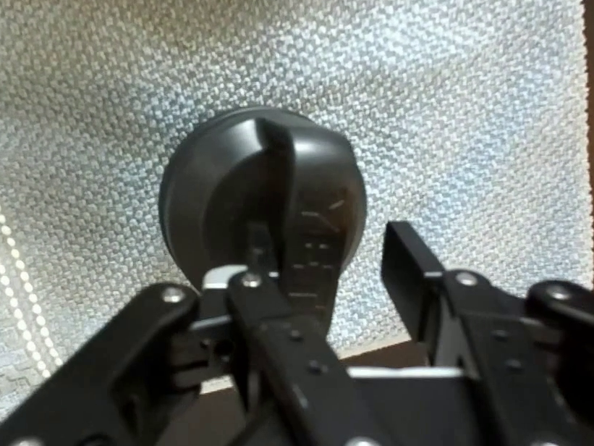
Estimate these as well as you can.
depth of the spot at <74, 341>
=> 24.2 cm
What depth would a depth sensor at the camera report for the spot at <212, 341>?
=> 11.7 cm
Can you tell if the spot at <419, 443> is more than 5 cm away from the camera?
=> yes
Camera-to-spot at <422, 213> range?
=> 25.7 cm
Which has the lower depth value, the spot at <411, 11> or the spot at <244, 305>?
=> the spot at <244, 305>
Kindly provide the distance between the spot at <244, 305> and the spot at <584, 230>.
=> 21.6 cm
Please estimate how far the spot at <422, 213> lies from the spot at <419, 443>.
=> 18.1 cm
